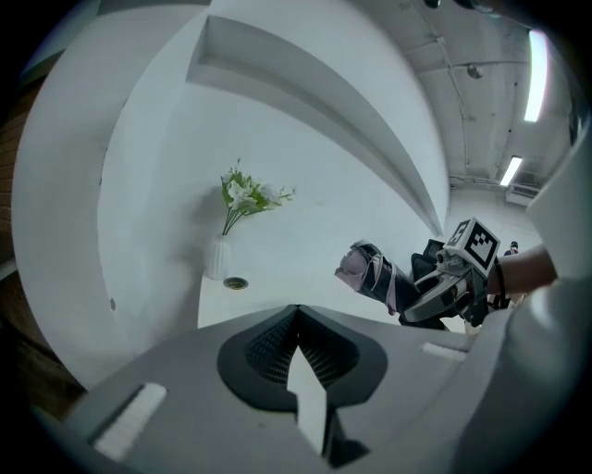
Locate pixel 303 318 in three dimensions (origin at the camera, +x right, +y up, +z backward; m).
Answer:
(0.006, -0.060, -0.093)

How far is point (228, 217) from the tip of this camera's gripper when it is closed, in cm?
31.3

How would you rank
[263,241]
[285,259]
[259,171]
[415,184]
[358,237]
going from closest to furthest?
[259,171] < [263,241] < [285,259] < [358,237] < [415,184]

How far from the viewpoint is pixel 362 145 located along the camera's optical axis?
0.61 meters

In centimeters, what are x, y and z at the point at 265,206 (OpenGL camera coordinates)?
(-6.6, 6.5, -30.1)

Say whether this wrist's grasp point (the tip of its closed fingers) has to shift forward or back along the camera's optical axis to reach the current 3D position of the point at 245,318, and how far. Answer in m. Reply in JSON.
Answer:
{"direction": "back", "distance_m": 0.028}

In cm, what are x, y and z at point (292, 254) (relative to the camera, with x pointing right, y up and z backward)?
(-1.1, -7.0, -54.0)

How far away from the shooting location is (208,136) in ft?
1.01

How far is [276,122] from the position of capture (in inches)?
15.33

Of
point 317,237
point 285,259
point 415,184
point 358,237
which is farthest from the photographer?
point 415,184

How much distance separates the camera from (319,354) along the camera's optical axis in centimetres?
7.6

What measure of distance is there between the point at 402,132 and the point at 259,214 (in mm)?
856

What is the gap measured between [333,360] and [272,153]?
499 mm

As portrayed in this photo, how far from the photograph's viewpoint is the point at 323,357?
0.07 metres

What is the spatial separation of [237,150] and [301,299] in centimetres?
46.8

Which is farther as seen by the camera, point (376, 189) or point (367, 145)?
point (376, 189)

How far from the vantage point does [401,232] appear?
1.10m

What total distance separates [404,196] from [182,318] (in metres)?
1.59

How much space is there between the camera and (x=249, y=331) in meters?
0.07

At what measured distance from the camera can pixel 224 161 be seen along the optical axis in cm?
34.9

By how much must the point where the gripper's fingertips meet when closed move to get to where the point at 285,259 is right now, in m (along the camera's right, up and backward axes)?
(-0.047, -0.036, -0.417)

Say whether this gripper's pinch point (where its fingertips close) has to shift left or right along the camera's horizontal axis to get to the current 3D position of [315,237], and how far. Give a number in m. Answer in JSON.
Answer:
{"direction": "right", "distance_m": 0.077}

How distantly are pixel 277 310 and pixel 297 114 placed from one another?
59.5 centimetres

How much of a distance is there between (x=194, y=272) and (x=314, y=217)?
0.47 metres

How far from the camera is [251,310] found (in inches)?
10.70

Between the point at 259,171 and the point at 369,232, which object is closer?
the point at 259,171

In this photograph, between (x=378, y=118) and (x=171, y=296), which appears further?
(x=378, y=118)
